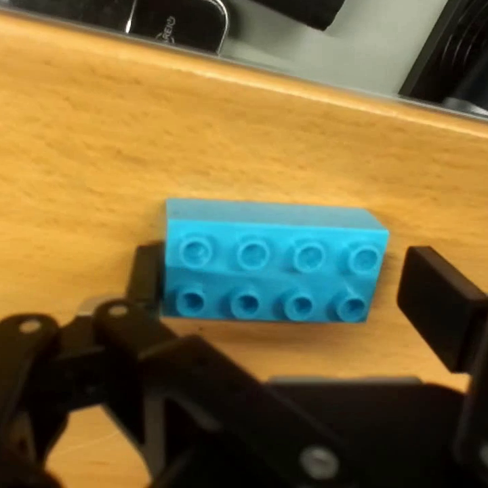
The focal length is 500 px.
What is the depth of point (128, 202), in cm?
16.4
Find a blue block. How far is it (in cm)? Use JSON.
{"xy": [276, 270], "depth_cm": 15.5}
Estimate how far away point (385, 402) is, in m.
0.090
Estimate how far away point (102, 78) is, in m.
0.147
